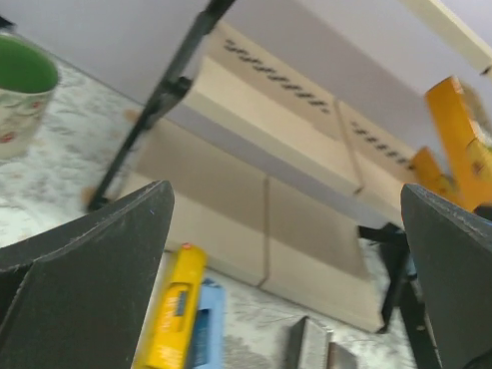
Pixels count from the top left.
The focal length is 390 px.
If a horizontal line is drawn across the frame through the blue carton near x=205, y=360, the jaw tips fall above it.
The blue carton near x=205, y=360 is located 13.6 inches from the end effector's fingertips.
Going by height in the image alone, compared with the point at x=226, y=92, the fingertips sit lower.
